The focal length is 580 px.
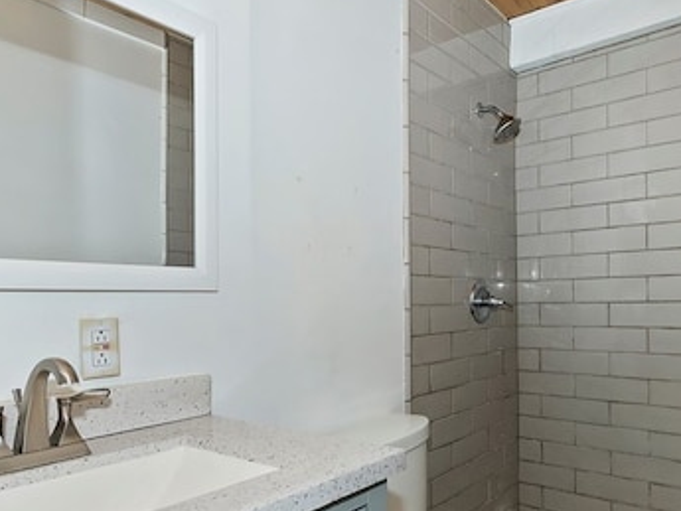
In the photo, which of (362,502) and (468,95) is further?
(468,95)

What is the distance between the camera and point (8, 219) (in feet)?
3.59

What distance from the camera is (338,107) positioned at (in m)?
1.74

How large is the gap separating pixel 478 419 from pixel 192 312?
4.45ft

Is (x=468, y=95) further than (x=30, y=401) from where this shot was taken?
Yes

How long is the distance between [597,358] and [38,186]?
6.78ft

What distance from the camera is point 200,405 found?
1277 mm

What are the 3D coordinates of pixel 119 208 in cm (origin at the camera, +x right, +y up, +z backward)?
(-45, 9, -124)

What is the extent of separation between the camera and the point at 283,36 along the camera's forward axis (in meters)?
1.59

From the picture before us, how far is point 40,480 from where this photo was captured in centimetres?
89

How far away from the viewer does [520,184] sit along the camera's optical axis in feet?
8.48

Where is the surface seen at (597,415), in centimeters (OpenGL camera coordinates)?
(107, -66, -227)

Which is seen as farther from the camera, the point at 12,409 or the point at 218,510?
the point at 12,409

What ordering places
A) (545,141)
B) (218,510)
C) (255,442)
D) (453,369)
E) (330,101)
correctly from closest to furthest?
(218,510)
(255,442)
(330,101)
(453,369)
(545,141)

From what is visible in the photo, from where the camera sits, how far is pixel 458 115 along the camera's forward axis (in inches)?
88.0

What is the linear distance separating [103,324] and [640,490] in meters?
2.07

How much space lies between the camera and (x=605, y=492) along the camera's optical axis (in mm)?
2217

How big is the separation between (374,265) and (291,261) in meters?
0.36

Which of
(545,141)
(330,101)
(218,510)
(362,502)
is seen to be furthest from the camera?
(545,141)

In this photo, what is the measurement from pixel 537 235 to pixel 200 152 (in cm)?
166

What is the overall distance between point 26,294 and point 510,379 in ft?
6.37

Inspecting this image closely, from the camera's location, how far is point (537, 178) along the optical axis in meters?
2.53

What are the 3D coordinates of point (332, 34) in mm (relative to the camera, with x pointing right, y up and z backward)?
(-15, 636, -1749)
